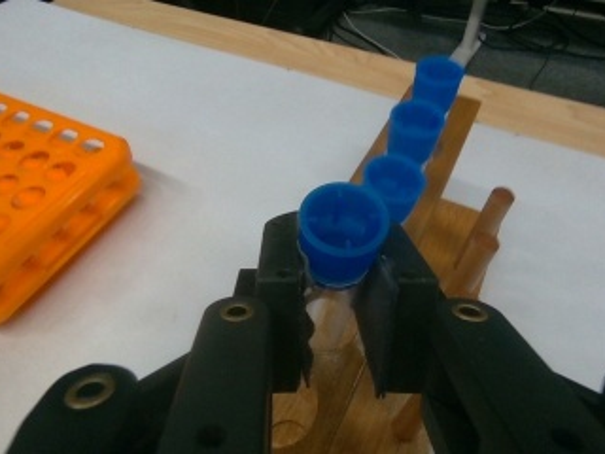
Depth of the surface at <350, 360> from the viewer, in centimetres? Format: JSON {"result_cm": 9.7}
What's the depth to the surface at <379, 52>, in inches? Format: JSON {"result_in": 64.0}
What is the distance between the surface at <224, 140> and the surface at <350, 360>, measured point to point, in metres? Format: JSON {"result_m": 0.250}
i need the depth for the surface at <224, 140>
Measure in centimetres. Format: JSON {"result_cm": 31.6}
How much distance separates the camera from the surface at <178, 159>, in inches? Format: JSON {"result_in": 11.9}
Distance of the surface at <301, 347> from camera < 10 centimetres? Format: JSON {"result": true}
